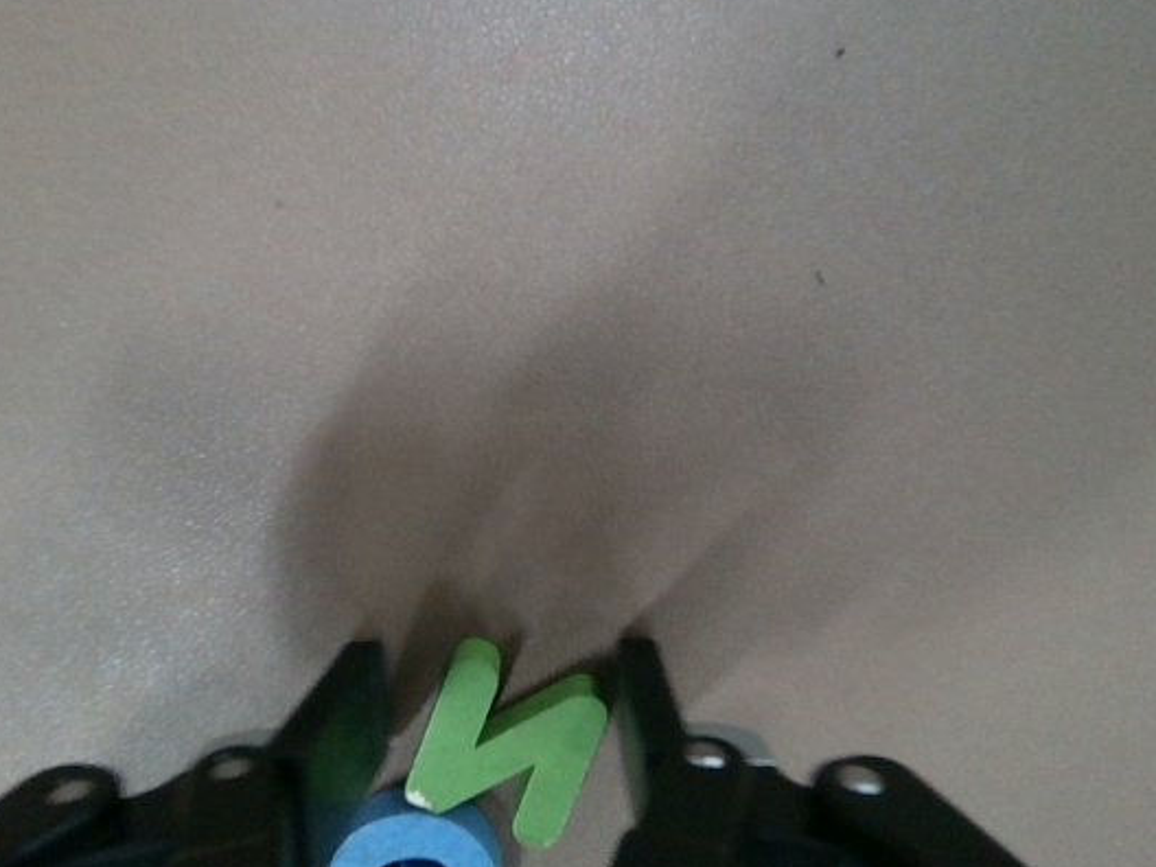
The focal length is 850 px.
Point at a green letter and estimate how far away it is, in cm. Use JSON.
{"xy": [550, 732], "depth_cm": 14.9}
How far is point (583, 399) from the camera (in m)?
0.146
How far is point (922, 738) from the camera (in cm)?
15.8
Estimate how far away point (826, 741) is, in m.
0.158
